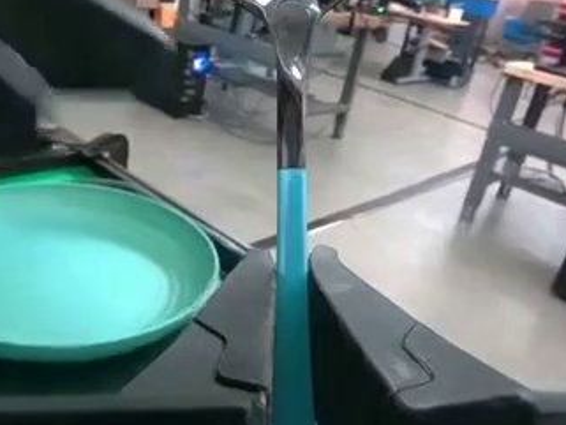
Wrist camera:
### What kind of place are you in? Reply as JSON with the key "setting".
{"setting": "an indoor workshop or lab"}

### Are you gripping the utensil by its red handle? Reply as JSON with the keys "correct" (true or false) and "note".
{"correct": false, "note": "The handle being gripped is blue, not red."}

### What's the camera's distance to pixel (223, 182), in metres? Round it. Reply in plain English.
Along the camera's viewing axis, pixel (223, 182) is 3.0 metres out.

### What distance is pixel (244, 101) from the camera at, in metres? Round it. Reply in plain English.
From where the picture was taken, pixel (244, 101) is about 4.4 metres away.

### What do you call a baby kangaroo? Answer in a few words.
A joey

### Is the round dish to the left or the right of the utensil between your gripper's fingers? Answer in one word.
Left

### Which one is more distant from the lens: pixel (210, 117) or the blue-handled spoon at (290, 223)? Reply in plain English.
Depth comparison of pixel (210, 117) and the blue-handled spoon at (290, 223): the farther is pixel (210, 117).

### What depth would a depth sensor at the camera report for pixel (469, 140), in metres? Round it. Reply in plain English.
In this image, the depth of pixel (469, 140) is roughly 4.5 metres.

